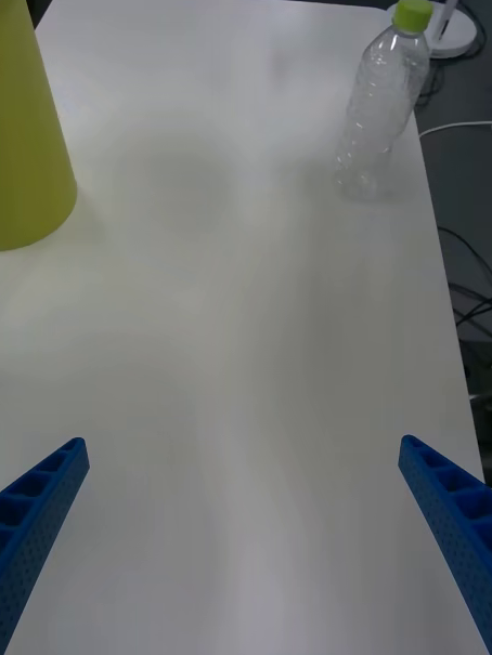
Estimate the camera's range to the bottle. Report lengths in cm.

42.1

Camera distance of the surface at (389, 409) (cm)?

39.1

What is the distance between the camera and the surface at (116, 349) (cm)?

41.6

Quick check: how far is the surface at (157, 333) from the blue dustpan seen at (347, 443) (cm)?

Not found.

